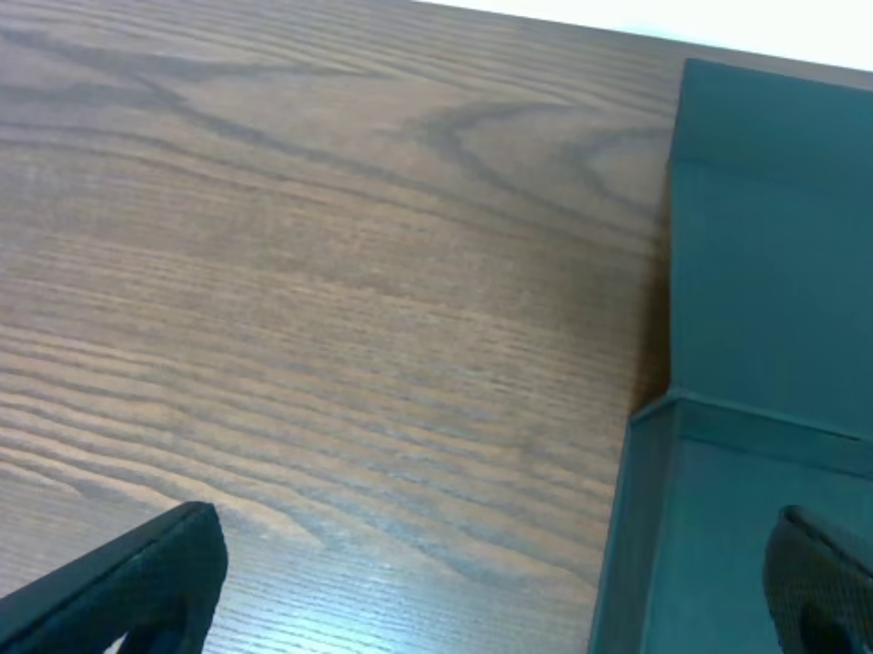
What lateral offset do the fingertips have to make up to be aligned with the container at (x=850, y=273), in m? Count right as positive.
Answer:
0.188
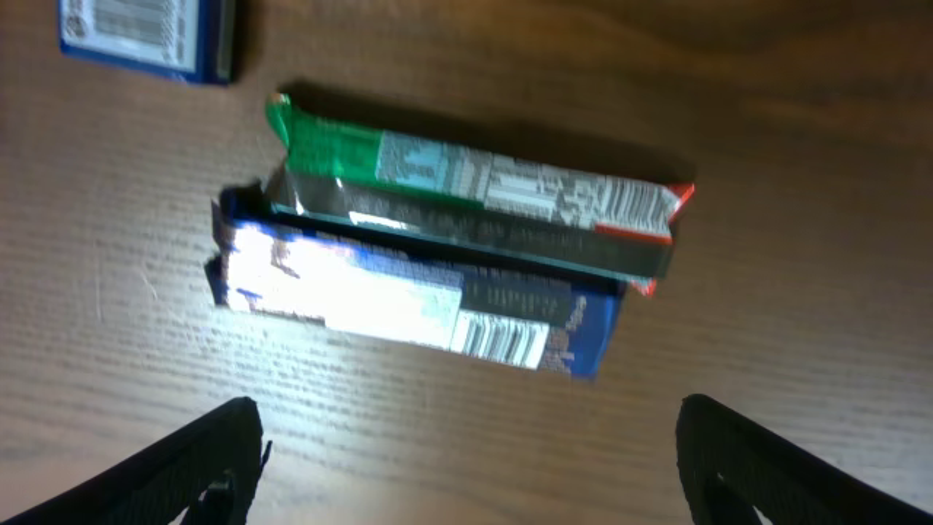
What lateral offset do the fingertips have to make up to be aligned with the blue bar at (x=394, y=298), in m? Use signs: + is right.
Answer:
-0.022
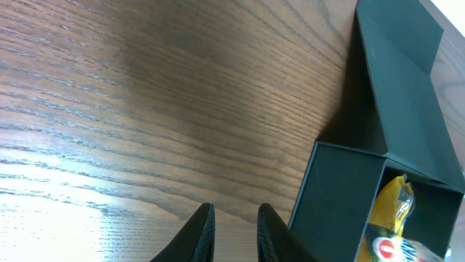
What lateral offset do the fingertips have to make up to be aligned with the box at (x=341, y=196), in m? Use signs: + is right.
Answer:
0.106
